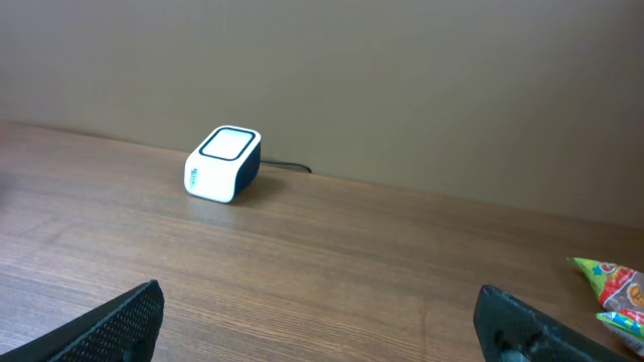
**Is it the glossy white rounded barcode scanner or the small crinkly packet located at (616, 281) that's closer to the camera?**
Pretty sure it's the small crinkly packet.

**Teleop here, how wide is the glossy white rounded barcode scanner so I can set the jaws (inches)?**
Close to 4.3 in.

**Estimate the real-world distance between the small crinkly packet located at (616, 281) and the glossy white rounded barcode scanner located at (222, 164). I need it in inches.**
The distance is about 20.4 in.

